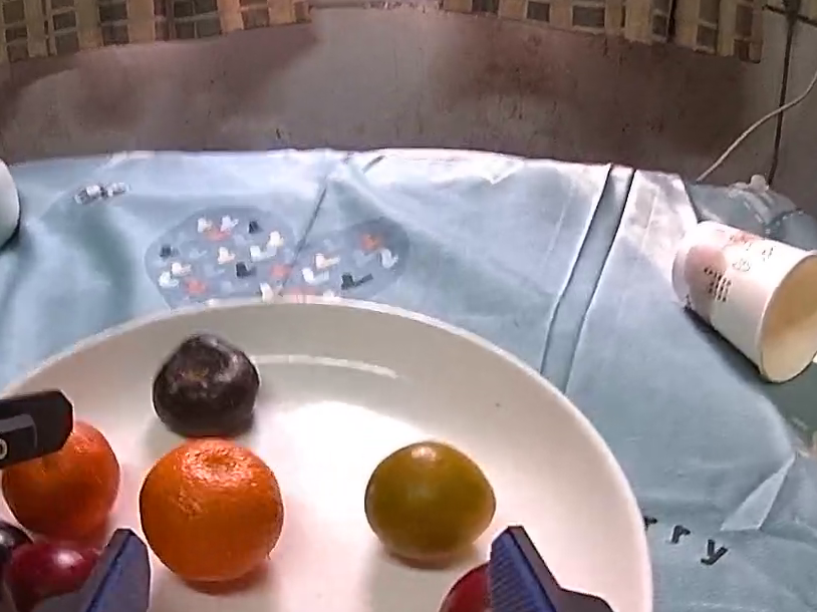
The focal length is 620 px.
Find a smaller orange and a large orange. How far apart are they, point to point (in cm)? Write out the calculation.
Smaller orange: pixel (66, 493), depth ≈ 19.9 cm
Large orange: pixel (211, 502), depth ≈ 17.9 cm
Gap in the image plane ≈ 5.6 cm
Depth gap = 19.9 - 17.9 = 2.0 cm
Straight-line distance = √(gap in the image plane² + depth gap²) = √(5.6² + 2.0²) = 5.9 cm
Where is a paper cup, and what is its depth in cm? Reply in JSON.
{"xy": [769, 298], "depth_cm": 23.5}
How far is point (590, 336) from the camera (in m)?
0.298
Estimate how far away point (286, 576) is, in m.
0.201
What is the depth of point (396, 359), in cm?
26.5
